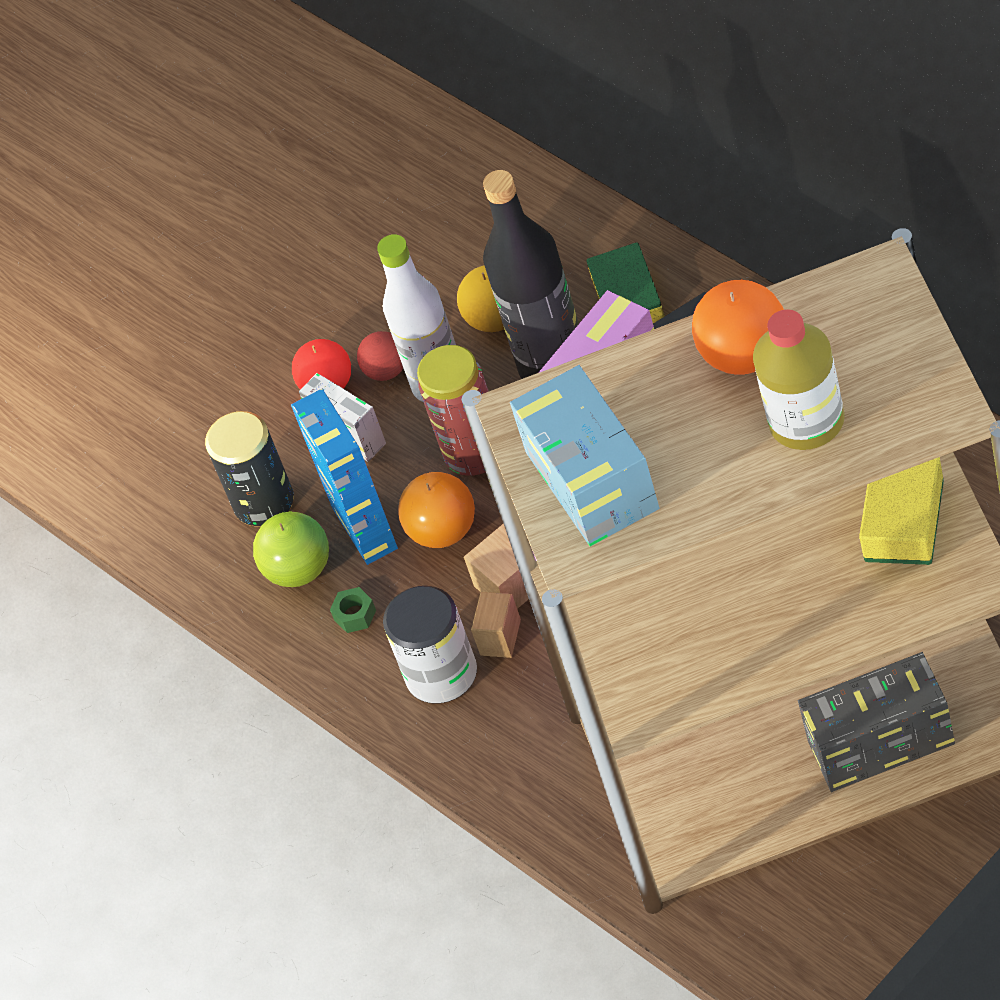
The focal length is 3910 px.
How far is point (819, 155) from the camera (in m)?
4.196
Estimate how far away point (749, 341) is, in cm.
334.6
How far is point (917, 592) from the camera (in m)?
3.553
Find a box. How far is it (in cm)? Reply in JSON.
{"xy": [344, 476], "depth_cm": 390.9}
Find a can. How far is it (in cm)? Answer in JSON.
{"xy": [430, 644], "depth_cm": 382.5}
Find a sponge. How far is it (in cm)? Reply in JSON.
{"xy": [903, 516], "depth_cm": 355.5}
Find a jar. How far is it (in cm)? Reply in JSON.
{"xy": [446, 407], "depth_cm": 396.5}
